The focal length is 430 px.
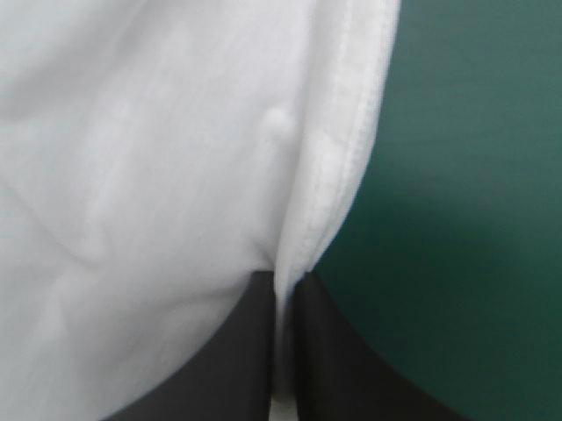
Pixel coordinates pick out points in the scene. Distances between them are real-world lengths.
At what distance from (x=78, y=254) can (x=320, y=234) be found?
2.75 inches

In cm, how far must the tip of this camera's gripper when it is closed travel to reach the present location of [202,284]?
2.4

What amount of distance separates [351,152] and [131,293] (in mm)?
73

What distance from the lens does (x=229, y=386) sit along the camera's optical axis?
0.222 feet

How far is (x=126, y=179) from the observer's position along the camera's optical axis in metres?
0.12

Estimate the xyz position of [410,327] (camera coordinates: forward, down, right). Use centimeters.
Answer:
(11.5, 3.6, 3.4)

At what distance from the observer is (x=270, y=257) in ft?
0.38

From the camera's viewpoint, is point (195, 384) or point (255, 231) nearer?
point (195, 384)

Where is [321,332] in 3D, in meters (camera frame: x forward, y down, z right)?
(0.087, 0.028, 0.008)

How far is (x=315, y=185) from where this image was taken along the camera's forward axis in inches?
4.15

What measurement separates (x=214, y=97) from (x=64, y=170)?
4.7 centimetres

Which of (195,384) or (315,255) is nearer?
(195,384)

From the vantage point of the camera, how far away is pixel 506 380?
0.12m

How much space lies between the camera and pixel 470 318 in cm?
11.2

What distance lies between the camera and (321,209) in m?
0.11

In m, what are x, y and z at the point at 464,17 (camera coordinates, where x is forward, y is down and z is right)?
(0.091, -0.036, 0.038)

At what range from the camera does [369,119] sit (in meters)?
0.10

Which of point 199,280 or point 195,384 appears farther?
point 199,280

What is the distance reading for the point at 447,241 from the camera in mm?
106

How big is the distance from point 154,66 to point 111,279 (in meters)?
0.06

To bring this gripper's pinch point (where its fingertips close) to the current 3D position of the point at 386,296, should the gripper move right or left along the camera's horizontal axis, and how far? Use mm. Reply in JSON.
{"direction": "right", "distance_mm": 26}

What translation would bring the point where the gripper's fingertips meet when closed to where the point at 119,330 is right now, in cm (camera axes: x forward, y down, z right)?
(0.5, 0.9, -4.8)

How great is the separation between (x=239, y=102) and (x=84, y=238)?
59mm
